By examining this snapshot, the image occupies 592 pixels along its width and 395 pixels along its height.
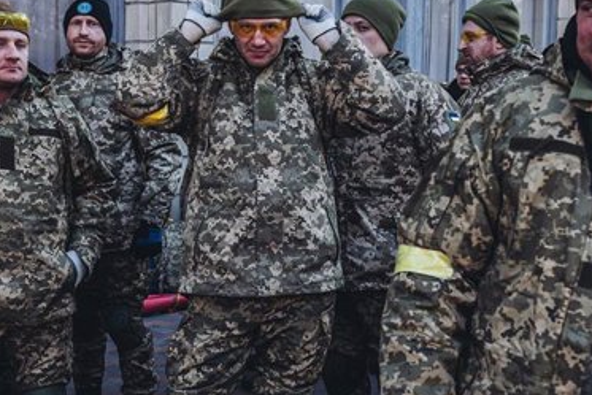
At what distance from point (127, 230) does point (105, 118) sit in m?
0.57

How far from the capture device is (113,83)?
4.65 meters

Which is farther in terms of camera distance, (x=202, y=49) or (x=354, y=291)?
(x=202, y=49)

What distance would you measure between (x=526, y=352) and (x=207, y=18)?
189 cm

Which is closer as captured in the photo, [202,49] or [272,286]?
[272,286]

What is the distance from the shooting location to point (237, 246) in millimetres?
3198

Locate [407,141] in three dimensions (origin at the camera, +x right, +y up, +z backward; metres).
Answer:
(0.49, 0.24, -4.06)

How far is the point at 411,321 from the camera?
2.11 m

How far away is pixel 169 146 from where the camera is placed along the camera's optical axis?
4.73 metres

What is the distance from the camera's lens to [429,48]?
10594mm

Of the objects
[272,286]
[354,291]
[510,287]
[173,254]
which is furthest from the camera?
[173,254]

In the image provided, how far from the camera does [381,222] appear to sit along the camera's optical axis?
159 inches

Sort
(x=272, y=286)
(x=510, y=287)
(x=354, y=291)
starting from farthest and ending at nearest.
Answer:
(x=354, y=291) → (x=272, y=286) → (x=510, y=287)

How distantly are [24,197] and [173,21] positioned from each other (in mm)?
4070

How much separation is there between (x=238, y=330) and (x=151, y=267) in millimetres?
4189

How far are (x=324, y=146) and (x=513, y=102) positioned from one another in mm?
1409

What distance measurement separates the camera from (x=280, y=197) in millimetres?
3238

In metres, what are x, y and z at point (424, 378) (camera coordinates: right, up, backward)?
(0.29, -0.41, -2.09)

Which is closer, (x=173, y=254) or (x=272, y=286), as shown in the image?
(x=272, y=286)

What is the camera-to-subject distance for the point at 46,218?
351 cm

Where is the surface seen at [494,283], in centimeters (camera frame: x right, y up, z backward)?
(46, -20, -213)

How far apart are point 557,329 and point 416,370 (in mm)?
324

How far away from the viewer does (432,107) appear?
4079mm
